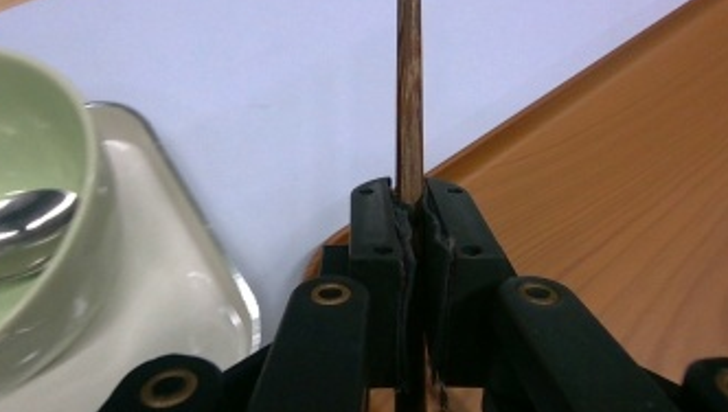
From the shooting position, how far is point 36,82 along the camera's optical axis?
0.514ft

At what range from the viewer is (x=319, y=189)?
210 millimetres

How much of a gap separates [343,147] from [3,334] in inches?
5.68

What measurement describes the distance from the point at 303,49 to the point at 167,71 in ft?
0.232

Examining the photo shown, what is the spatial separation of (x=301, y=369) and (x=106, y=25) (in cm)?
27.0

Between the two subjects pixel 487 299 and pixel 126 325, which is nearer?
pixel 487 299

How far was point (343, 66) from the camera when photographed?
0.809 feet

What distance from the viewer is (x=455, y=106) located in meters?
0.235

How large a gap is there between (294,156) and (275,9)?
10.3 cm

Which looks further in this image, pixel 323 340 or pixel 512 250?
pixel 512 250

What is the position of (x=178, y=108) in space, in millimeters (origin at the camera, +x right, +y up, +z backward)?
(-90, 48, -231)

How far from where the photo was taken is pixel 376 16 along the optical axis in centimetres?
26.7

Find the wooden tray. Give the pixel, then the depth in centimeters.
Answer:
(663, 161), 21.6 centimeters

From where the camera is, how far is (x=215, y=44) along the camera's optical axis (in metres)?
0.253

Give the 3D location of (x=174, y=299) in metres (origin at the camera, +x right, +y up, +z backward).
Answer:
(-0.073, -0.036, -0.184)

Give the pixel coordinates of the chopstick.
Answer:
[406, 62]

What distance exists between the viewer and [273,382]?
0.182 ft

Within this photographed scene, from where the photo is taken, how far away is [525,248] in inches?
7.60

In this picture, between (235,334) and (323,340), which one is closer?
(323,340)
